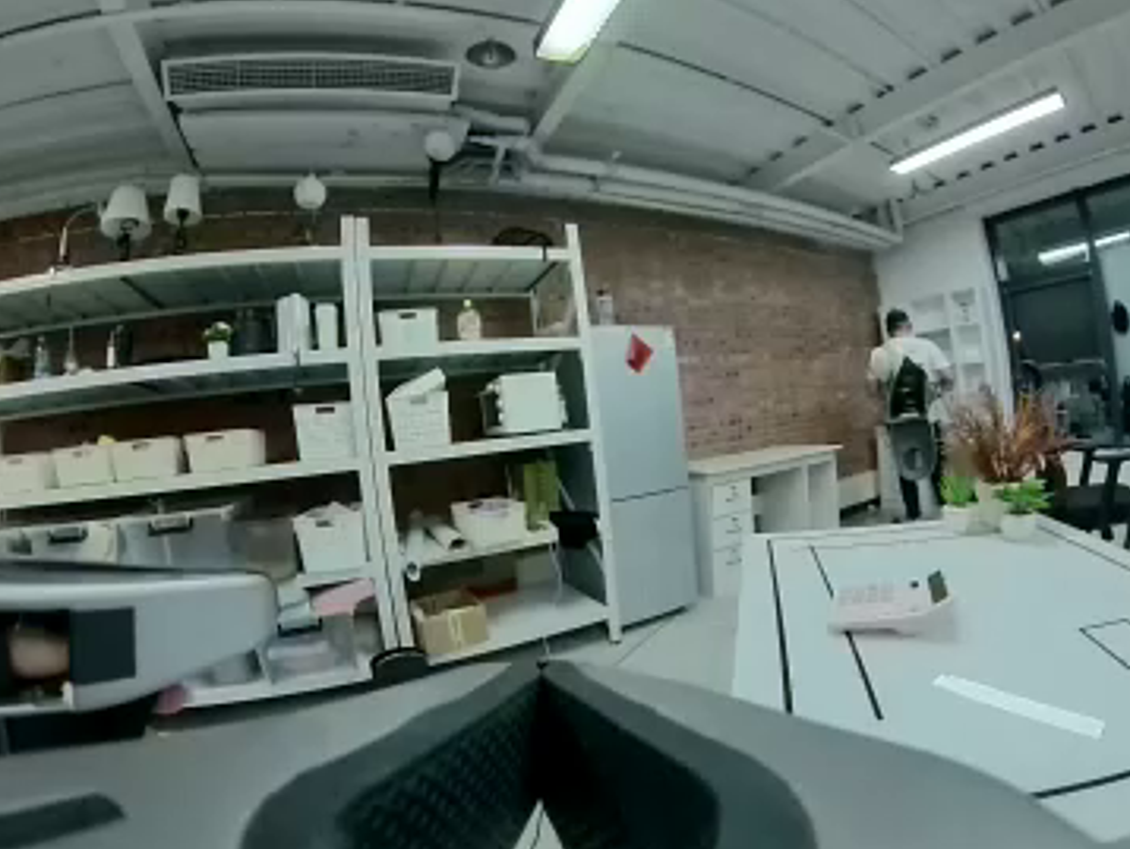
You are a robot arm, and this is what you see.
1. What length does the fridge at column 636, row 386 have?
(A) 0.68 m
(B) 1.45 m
B
